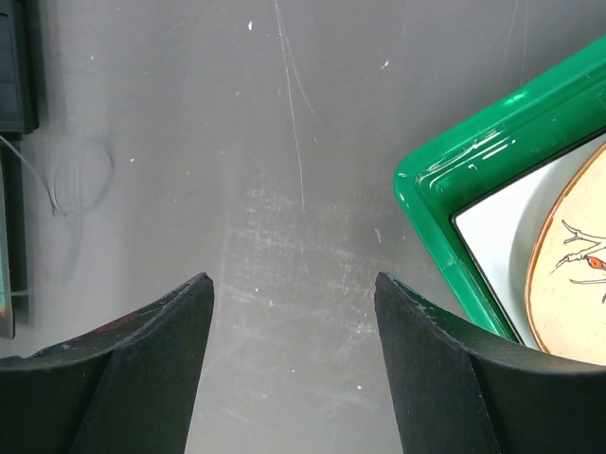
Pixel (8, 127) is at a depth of 342 mm.
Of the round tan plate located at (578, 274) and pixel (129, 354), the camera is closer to pixel (129, 354).
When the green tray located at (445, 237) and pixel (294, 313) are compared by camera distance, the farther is pixel (294, 313).
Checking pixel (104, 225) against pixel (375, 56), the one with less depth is pixel (375, 56).
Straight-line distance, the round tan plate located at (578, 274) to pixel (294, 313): 193 mm.
